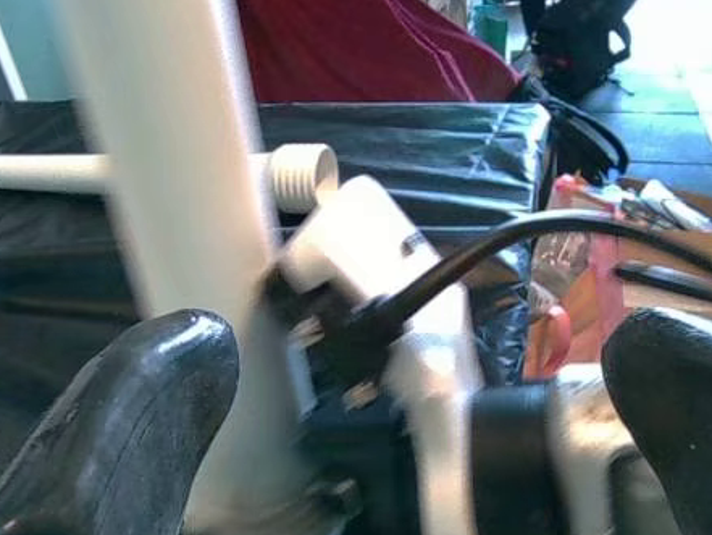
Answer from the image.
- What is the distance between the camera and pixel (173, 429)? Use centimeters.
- 8 centimeters
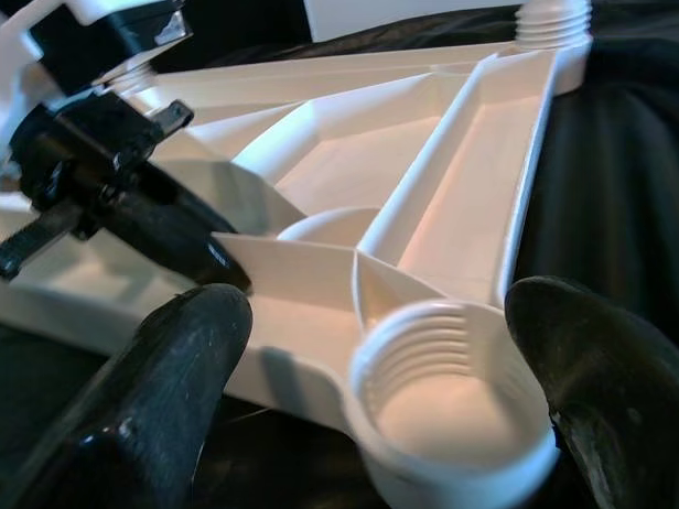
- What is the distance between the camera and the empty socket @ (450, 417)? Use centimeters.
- 12 centimeters
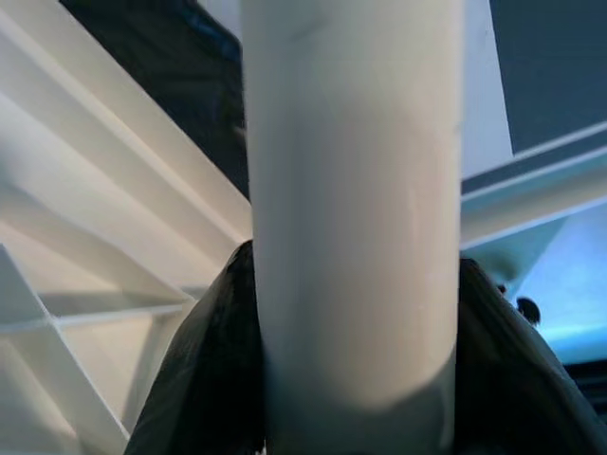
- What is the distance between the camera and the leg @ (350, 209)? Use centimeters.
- 5 centimeters
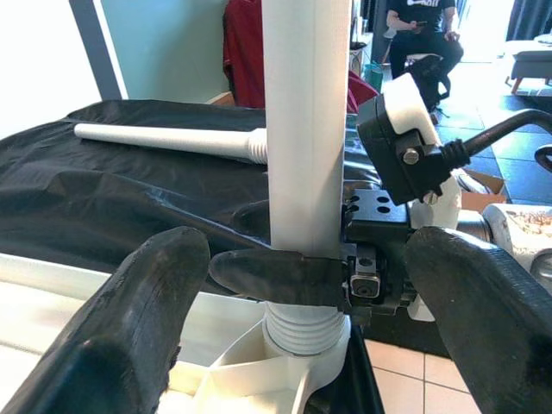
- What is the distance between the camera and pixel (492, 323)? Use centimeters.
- 7 centimeters
